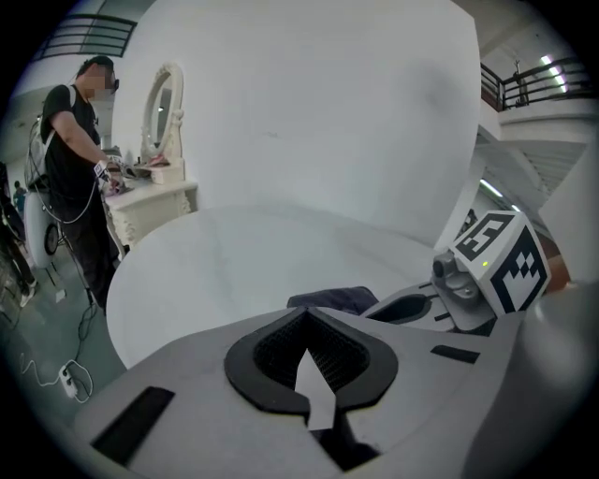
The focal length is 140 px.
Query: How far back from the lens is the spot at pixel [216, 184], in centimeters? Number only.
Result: 62.9
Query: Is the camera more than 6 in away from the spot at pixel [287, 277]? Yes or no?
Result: yes
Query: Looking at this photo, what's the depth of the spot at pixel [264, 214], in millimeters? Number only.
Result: 437
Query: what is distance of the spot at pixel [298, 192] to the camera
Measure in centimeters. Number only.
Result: 54.7
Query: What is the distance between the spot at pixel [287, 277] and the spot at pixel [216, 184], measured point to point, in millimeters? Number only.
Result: 673
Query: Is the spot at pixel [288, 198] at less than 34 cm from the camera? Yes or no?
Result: no
